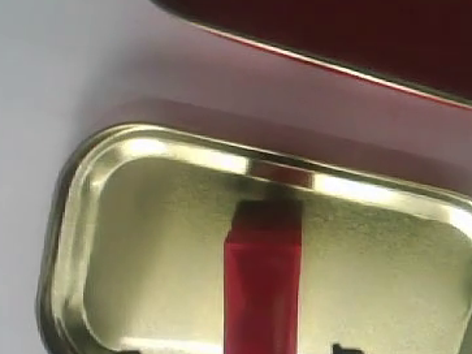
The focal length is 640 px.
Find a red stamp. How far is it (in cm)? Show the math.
Location: (264, 285)
Opposite edges: (224, 313), (297, 313)
Size in pixels = 297 - 224 = 73 px
Actual size ≈ 1.9 cm
Depth = focal length × actual size / size in pixels = 640 × 1.9 / 73 = 16.7 cm
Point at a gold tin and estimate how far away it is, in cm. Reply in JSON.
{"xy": [60, 271], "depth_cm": 19.4}
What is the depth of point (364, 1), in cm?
16.4
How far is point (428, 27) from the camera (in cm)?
16.5
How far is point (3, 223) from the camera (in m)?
0.200
